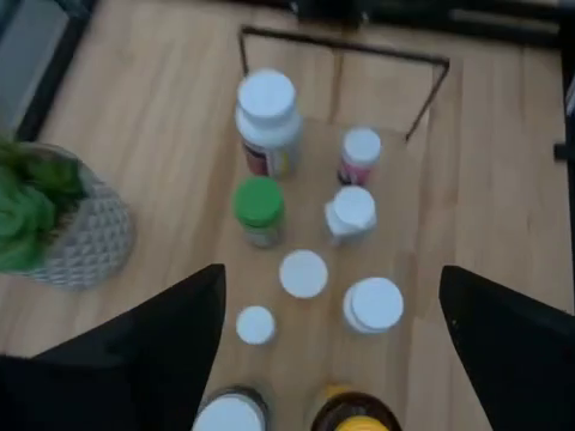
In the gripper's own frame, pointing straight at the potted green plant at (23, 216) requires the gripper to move down.
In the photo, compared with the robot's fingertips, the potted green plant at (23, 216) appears higher.
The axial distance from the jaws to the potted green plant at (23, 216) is 22 centimeters.
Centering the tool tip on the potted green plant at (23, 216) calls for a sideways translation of 26 centimeters left.
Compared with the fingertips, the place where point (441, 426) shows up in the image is lower.
